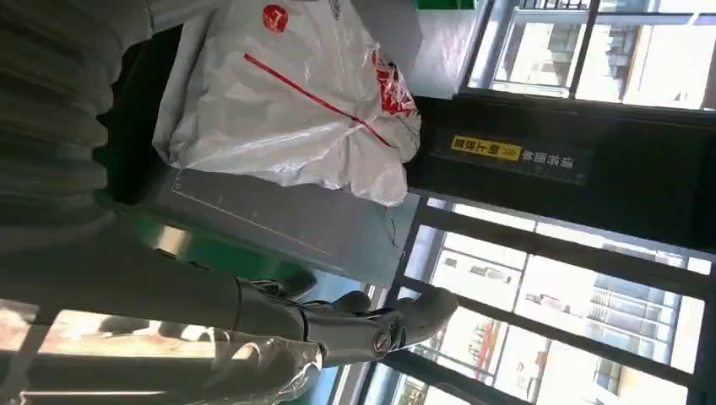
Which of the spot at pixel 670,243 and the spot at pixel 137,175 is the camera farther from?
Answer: the spot at pixel 670,243
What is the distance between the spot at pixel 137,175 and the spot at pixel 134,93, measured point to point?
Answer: 5.9 centimetres
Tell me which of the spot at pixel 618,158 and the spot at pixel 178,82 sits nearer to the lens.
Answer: the spot at pixel 178,82
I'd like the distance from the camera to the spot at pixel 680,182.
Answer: 41.6 centimetres
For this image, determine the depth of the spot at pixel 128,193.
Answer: 26.8 centimetres
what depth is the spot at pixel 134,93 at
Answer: 25.9 centimetres
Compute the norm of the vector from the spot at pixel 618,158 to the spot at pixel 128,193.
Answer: 52.3 centimetres
